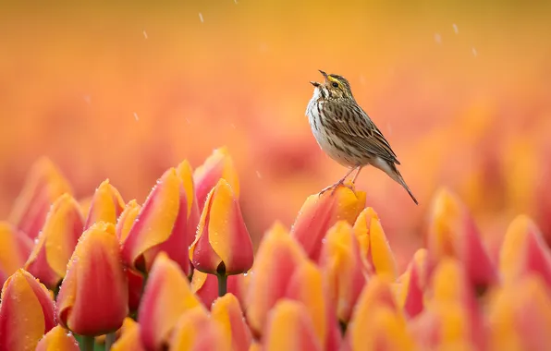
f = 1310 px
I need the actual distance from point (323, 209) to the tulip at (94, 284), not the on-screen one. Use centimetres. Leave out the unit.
15.1

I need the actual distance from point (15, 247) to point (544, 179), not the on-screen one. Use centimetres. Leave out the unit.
35.5

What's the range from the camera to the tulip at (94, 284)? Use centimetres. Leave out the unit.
79.9

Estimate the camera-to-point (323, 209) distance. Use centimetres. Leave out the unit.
83.1

